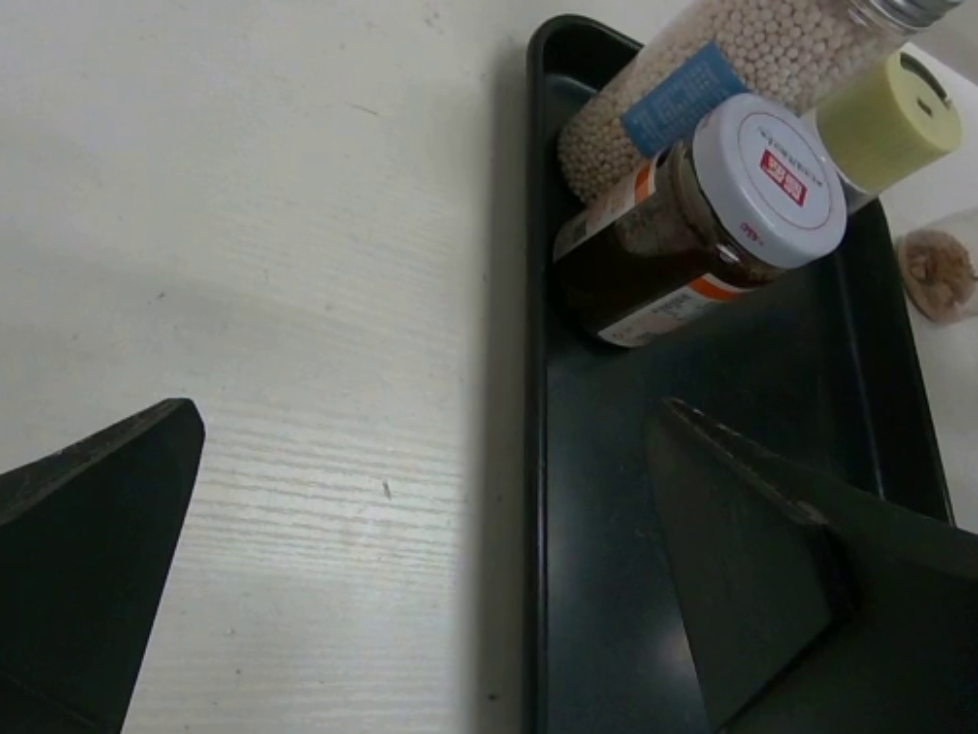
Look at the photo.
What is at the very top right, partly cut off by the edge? A clear container of small beige balls with a metallic lid
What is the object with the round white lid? A glass jar with dark contents
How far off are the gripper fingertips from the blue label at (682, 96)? 19.2 cm
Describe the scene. A black tray sits on a pale, wood-grained surface, holding a jar of dark contents, a clear container of small beige balls and a container with a pale yellow top. The jar has a white lid with a red logo. Two dark gripper fingers reach in from the lower left and lower right.
